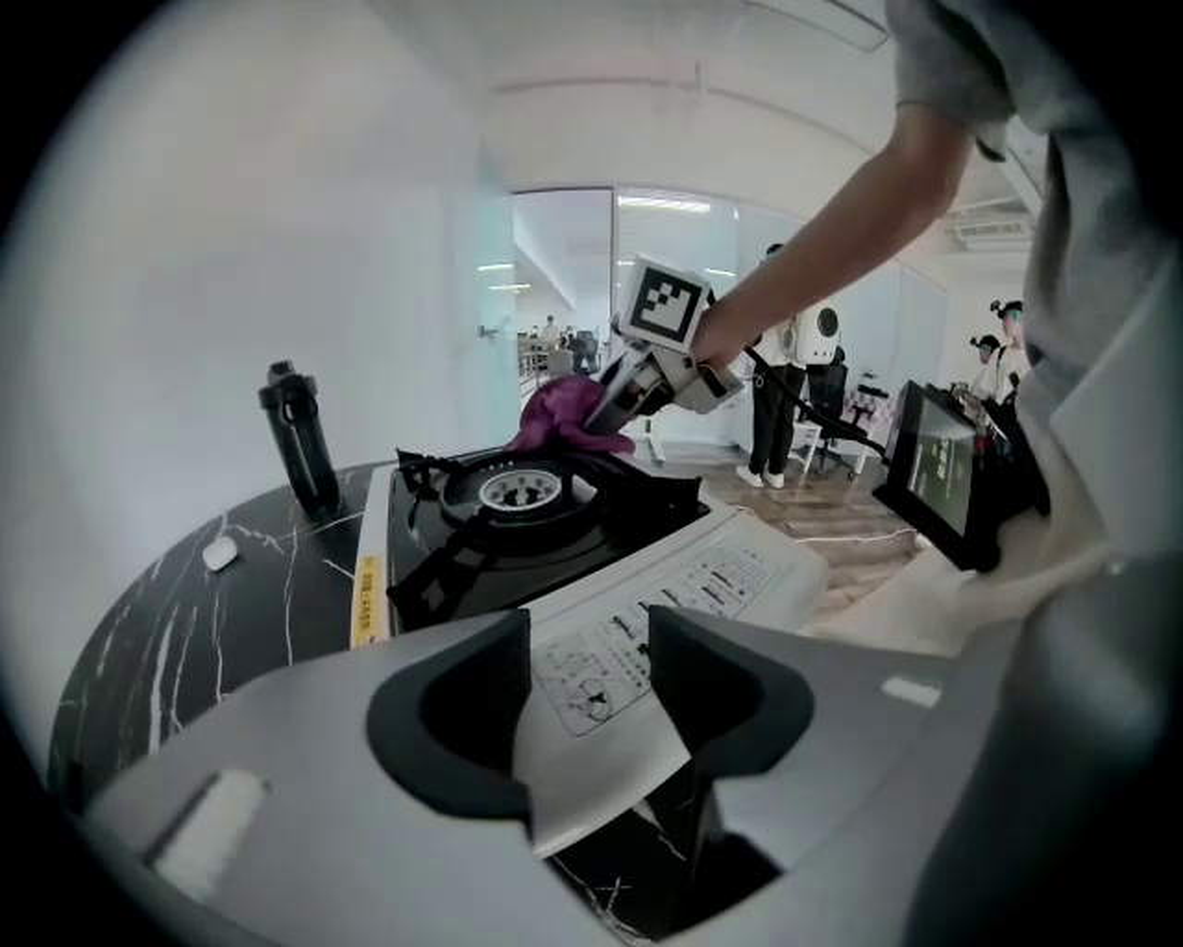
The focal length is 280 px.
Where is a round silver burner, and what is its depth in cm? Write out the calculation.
Pixel: (514, 491)
Edge pixels: (479, 491), (561, 491)
Apparent span = 561 - 479 = 82 px
Physical span ≈ 7.0 cm
Depth = focal length · physical span / apparent span = 280 · 7.0 / 82 = 23.9 cm
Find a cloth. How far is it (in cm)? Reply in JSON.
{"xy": [557, 413], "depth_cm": 30.8}
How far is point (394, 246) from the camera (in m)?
0.880
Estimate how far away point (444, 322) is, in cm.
135.2
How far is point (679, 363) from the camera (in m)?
0.234
